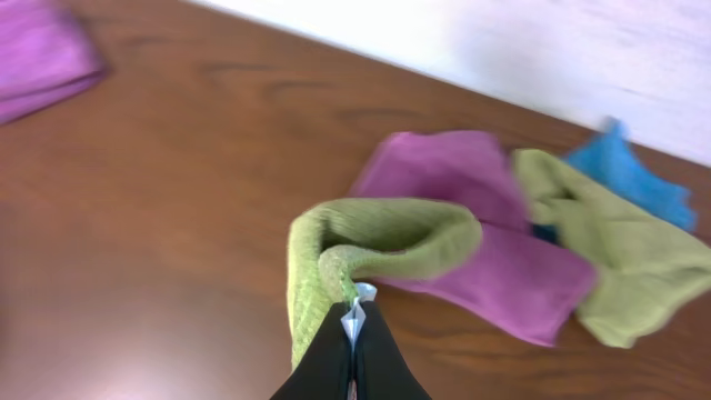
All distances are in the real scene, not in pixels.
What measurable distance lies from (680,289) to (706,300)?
10.9 cm

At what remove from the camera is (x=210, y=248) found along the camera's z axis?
40.6 cm

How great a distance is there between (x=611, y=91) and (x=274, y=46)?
0.448 meters

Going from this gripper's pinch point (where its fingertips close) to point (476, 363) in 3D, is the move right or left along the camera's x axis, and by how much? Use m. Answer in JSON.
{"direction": "right", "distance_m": 0.134}

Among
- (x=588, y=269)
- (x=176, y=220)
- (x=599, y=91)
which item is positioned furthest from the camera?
(x=599, y=91)

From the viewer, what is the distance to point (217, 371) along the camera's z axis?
0.366 metres

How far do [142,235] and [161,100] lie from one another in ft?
0.583

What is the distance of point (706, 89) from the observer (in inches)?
16.32

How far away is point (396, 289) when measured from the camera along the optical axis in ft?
1.330

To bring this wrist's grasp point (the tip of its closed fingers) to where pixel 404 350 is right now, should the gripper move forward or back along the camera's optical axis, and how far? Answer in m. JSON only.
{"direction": "forward", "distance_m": 0.291}

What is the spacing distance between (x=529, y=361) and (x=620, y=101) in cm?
34.9

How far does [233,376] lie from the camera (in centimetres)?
36.6

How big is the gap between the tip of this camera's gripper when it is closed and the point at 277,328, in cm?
31.8

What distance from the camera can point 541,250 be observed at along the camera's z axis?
386 mm

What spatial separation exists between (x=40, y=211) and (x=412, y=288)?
16.93 inches

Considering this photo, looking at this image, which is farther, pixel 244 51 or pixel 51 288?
pixel 244 51

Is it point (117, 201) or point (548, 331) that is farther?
point (117, 201)

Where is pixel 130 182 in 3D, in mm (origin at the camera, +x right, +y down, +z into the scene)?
(-263, -19, 424)

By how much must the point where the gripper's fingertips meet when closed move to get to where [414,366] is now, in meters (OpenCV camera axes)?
(0.067, 0.143, 0.286)

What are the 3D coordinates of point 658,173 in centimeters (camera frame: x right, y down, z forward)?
(41.1, -3.3, 47.9)

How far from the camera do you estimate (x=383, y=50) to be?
0.504 metres

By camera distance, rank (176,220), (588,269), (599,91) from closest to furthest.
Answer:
1. (588,269)
2. (176,220)
3. (599,91)

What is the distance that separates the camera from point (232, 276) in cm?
39.8

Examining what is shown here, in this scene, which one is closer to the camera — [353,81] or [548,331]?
[548,331]

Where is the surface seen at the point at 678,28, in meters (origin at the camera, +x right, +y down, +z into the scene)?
(0.338, -0.176, 0.371)

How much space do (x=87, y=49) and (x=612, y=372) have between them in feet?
2.451

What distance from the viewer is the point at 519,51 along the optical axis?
1.471 feet
